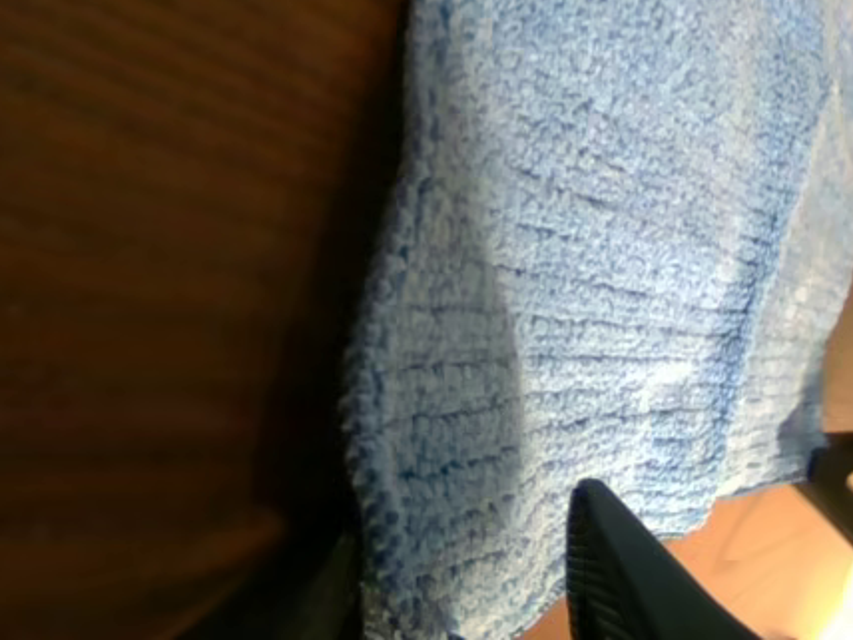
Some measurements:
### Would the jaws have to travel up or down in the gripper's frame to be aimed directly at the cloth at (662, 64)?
up

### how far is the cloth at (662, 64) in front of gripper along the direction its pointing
roughly 6.6 cm

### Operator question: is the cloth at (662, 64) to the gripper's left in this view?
nope

